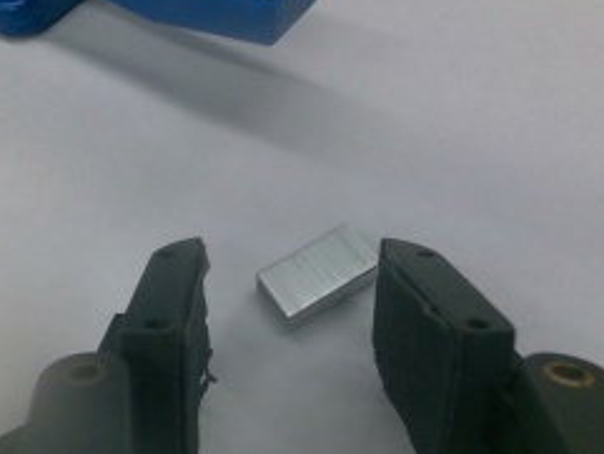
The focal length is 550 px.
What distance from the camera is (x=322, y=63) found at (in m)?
0.163

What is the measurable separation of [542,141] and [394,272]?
3.33 inches

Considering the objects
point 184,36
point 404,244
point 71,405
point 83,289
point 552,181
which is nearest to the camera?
point 71,405

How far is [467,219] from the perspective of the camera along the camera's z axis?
135mm

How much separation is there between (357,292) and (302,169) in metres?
0.036

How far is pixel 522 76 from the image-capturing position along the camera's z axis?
0.163 m

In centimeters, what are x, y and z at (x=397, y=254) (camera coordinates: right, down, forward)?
(1.5, 0.4, 8.9)

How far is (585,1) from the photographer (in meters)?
0.183

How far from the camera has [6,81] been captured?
153 millimetres

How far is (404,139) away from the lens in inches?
5.81

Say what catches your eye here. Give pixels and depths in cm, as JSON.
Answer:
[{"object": "small silver block", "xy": [314, 277], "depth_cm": 12.0}]

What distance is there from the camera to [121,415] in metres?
0.058

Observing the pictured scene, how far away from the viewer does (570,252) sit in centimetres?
13.1

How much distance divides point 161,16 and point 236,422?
10.2cm

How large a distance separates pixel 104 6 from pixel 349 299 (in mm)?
127

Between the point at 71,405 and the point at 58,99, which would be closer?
the point at 71,405

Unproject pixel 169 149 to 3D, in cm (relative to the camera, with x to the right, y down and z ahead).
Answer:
(-3.5, -2.0, 14.2)

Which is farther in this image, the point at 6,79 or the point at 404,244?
the point at 6,79
